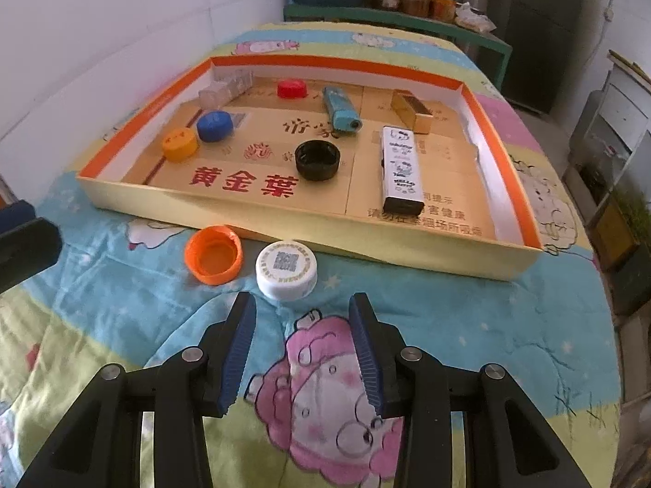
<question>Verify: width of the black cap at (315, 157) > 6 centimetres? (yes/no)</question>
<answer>no</answer>
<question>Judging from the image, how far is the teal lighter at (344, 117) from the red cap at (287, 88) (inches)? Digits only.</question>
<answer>3.6</answer>
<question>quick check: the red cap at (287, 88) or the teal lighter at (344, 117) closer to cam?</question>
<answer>teal lighter</answer>
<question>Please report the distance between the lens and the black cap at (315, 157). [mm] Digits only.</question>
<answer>198</answer>
